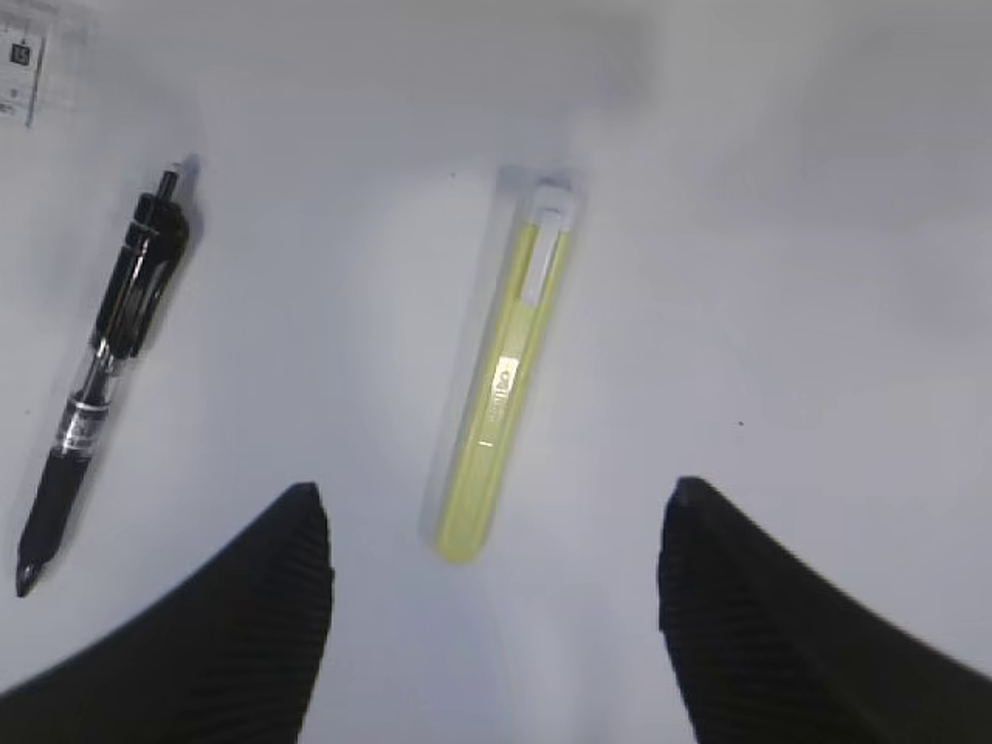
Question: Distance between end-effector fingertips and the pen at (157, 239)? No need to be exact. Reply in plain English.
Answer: The gap between the jaw tips and the pen at (157, 239) is about 15 cm.

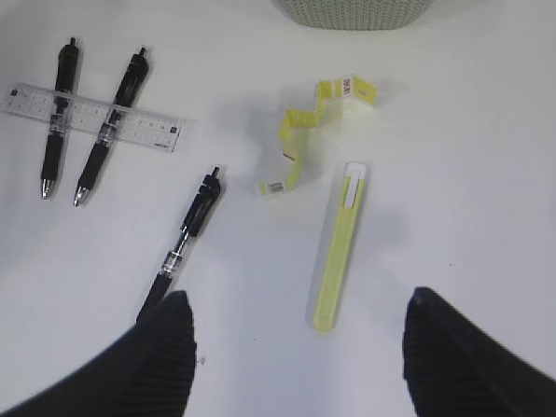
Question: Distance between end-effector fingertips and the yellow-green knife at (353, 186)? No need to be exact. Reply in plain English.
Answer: The gap between the jaw tips and the yellow-green knife at (353, 186) is about 23 cm.

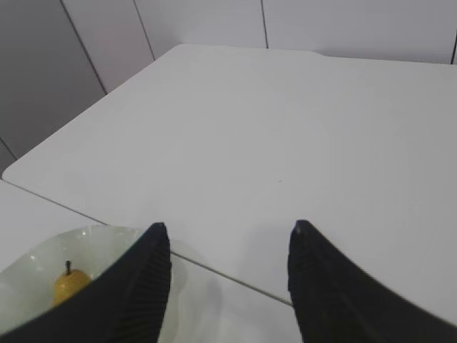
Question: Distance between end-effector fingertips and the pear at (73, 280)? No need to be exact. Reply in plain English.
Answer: The gap between the jaw tips and the pear at (73, 280) is about 28 cm.

